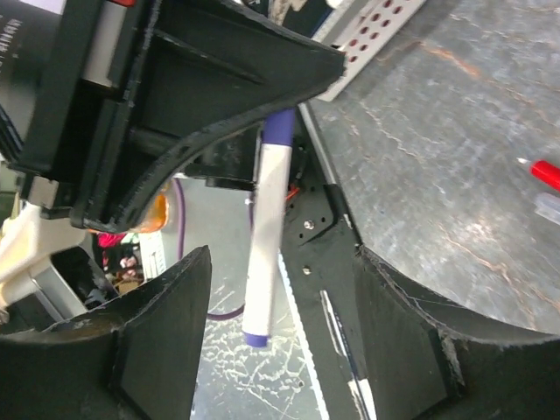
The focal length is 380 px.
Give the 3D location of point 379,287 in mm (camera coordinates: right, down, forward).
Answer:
(28, 22, 106)

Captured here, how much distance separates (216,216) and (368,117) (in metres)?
0.317

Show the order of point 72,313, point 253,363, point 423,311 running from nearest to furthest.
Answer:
1. point 423,311
2. point 72,313
3. point 253,363

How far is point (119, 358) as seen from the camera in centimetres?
6.7

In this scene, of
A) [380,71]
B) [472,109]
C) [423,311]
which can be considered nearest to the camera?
[423,311]

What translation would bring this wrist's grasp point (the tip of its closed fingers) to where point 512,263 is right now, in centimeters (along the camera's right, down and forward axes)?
(17.1, 2.3, 12.5)

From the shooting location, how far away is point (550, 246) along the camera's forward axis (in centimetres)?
25.7

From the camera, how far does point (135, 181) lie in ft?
0.485

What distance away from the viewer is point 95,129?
0.449 ft

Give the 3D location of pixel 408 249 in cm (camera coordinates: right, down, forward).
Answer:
(11.8, 3.6, 34.4)

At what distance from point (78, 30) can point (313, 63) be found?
3.57 inches

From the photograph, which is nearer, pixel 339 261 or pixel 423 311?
pixel 423 311

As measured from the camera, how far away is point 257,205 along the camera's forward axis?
17.4cm

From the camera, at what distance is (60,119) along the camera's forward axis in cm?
12.4

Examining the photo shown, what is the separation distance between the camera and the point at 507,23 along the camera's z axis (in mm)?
289

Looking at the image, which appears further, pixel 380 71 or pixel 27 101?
pixel 380 71

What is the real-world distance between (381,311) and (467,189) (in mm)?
241

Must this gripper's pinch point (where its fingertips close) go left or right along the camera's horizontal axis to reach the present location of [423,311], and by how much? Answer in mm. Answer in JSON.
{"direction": "right", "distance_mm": 31}

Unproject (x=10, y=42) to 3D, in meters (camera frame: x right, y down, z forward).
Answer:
(-0.092, -0.058, 0.130)

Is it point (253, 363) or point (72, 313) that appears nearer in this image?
point (72, 313)

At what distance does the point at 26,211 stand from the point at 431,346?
142 millimetres

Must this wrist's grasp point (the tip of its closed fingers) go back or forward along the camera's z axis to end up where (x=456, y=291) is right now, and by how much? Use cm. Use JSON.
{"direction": "forward", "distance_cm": 15.7}

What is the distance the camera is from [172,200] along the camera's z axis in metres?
0.757

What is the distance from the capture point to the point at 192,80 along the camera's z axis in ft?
0.499

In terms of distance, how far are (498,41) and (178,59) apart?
0.874 feet

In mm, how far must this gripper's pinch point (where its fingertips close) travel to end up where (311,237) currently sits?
285

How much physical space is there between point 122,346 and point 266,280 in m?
0.103
